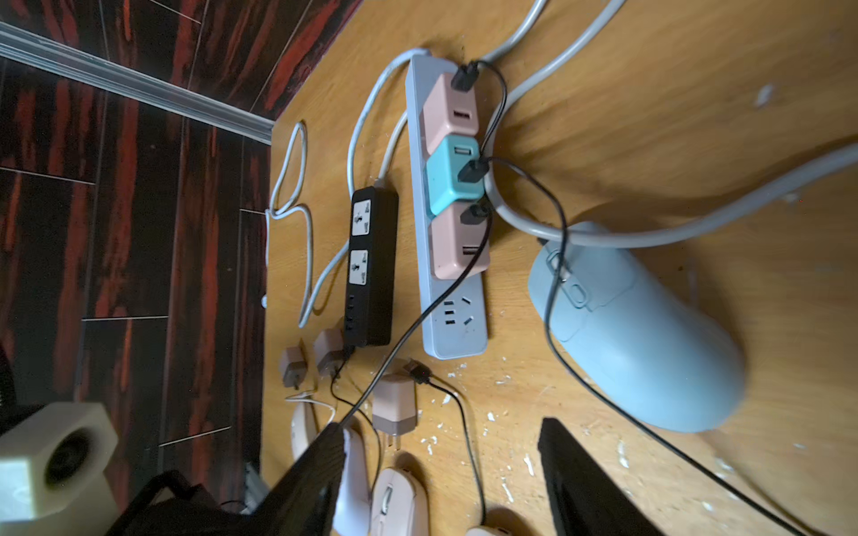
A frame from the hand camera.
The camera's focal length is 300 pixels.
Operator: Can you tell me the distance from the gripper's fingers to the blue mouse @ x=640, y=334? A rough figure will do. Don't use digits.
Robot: One hundred one millimetres
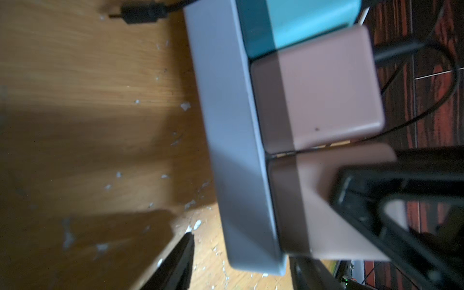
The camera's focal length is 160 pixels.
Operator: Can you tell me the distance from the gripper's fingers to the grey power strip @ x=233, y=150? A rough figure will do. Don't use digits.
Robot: Fifty-three millimetres
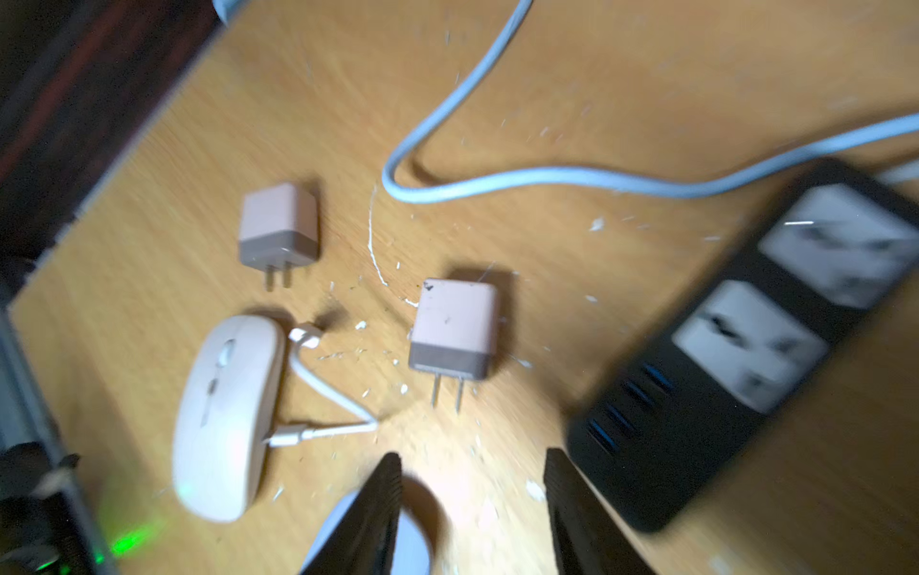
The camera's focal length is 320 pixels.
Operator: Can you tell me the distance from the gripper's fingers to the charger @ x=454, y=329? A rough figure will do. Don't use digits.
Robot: Sixty-eight millimetres
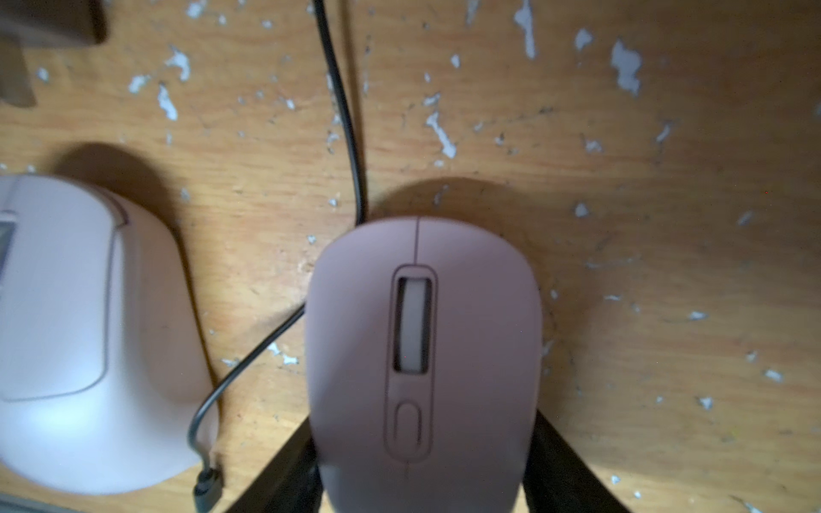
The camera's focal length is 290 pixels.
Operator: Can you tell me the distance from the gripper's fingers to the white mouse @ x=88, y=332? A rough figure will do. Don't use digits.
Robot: Ninety-eight millimetres
